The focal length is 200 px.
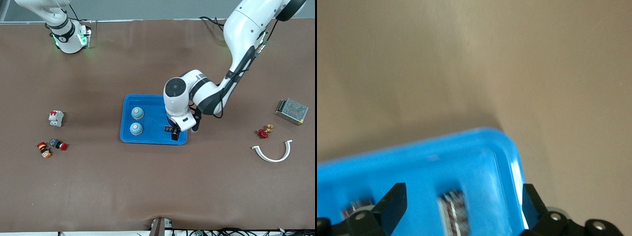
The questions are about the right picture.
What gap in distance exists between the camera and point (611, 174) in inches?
9.52

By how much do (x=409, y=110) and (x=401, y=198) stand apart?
11.4 centimetres

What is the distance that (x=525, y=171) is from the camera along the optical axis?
23.8cm

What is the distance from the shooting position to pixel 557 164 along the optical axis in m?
0.239

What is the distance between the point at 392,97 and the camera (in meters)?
0.230

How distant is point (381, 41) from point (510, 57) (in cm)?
15.3

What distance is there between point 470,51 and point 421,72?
0.204 feet

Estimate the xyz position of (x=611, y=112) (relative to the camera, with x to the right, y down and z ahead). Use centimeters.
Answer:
(17.0, -0.7, 24.0)

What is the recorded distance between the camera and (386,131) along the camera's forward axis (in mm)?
231

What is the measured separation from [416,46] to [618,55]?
24.6 centimetres

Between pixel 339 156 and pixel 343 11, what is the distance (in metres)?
0.167

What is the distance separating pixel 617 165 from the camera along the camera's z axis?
242 millimetres

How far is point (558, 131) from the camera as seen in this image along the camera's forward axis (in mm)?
238

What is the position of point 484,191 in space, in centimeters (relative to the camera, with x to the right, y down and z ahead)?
(1.3, 8.9, 23.5)

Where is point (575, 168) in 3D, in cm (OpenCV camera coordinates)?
(12.6, 6.3, 24.0)

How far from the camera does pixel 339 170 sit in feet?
0.639

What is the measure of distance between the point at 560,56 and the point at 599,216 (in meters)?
0.207

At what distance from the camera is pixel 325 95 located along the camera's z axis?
228mm
